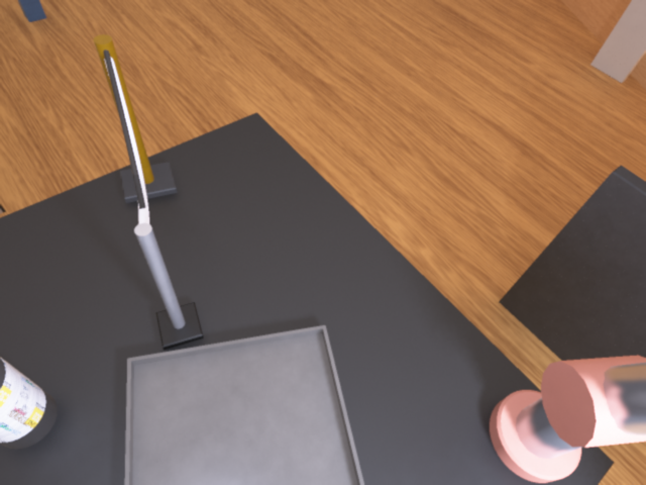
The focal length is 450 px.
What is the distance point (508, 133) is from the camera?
7.710 ft

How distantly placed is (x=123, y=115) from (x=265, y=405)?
457mm

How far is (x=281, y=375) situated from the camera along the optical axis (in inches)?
26.77

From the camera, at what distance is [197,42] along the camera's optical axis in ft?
8.388

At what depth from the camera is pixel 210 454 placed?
1.996 feet

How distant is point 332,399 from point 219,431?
0.546ft

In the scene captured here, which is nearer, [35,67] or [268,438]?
[268,438]

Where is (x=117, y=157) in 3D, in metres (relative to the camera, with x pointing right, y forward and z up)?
(-0.912, 1.994, 0.379)

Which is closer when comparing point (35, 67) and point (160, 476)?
point (160, 476)

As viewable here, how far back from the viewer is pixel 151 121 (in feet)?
7.041

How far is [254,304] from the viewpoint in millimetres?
748

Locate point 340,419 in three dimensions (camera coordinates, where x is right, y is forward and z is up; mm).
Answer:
(26, 651, -257)

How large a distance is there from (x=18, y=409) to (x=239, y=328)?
0.987ft

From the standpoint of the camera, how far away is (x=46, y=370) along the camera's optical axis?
2.148ft

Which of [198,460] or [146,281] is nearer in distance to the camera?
[198,460]

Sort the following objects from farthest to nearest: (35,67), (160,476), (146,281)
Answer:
(35,67)
(146,281)
(160,476)

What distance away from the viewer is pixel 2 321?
69.0 cm

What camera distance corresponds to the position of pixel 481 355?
2.408 feet

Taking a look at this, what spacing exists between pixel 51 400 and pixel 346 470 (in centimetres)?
41.6

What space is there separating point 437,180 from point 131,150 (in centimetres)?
169.7

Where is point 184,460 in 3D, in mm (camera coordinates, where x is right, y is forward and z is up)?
(-186, 601, -291)

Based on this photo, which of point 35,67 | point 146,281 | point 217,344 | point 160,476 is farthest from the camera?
point 35,67

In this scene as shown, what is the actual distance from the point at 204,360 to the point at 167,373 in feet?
0.183
